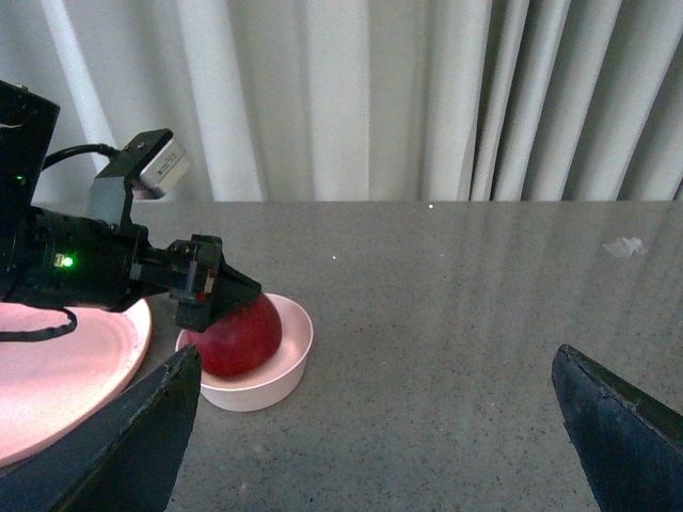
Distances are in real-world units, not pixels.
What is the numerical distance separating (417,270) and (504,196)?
0.859 ft

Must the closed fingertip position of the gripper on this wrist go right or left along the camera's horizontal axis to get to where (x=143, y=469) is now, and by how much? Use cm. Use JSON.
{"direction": "left", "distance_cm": 4.4}

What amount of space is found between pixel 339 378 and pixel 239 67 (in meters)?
0.458

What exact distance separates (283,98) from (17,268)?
0.491 metres

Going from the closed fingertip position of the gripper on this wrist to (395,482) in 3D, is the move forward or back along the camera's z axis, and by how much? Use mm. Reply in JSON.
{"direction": "forward", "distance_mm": 207}

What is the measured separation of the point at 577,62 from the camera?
572 millimetres

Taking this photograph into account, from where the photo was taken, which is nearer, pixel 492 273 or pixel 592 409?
pixel 592 409

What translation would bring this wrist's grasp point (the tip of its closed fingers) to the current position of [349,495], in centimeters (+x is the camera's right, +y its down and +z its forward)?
(-0.2, 14.4, 20.0)

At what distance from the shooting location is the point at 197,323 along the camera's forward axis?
0.304 m

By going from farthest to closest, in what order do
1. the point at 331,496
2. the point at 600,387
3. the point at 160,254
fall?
the point at 331,496 > the point at 160,254 > the point at 600,387

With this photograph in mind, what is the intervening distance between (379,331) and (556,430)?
0.594 ft

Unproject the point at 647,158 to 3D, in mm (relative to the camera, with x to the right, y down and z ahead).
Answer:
(485, -164, 668)

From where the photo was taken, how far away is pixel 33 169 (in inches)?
8.76

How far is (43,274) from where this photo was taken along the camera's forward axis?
0.769 ft

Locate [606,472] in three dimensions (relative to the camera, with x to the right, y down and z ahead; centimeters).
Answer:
(5.2, 4.1, 8.3)

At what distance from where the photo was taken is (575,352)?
9.5 cm

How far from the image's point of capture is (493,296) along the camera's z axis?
49.5 cm

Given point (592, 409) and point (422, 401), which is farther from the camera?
point (422, 401)

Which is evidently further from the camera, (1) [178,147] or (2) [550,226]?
(2) [550,226]

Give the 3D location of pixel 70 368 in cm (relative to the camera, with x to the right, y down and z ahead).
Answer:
(-25.3, 10.0, 39.4)

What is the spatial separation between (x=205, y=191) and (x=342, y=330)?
0.424 m

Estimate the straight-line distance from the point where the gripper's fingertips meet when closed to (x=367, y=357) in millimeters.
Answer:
320

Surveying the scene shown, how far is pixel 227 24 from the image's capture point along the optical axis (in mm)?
565

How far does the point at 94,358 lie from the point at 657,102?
80.8 centimetres

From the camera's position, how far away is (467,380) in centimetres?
38.8

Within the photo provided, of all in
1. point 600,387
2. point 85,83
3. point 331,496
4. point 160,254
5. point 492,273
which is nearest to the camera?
point 600,387

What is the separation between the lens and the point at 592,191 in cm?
69.1
